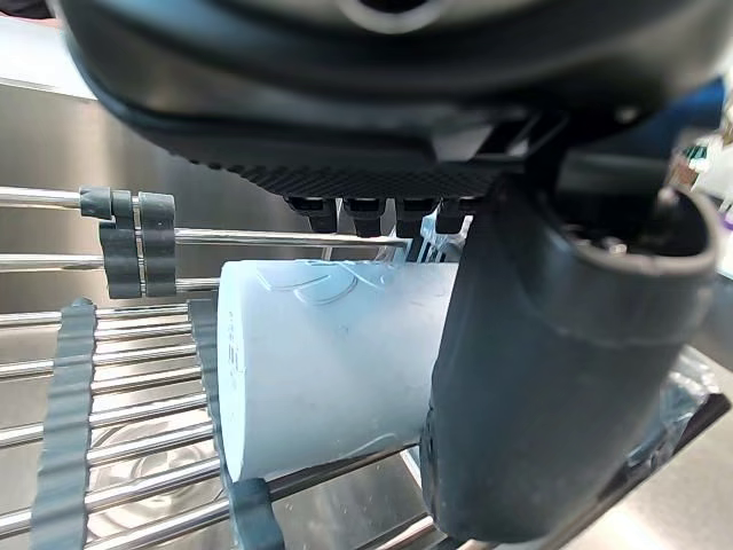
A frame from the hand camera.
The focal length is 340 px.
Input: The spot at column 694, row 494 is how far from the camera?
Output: 0.141 m
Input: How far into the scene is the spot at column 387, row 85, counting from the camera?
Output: 0.043 m
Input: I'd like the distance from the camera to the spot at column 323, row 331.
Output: 0.088 m
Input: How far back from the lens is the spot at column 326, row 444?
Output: 0.091 m
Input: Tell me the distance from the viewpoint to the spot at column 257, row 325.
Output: 0.085 m
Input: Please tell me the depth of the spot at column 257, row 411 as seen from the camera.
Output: 0.083 m
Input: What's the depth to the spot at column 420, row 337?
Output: 0.097 m
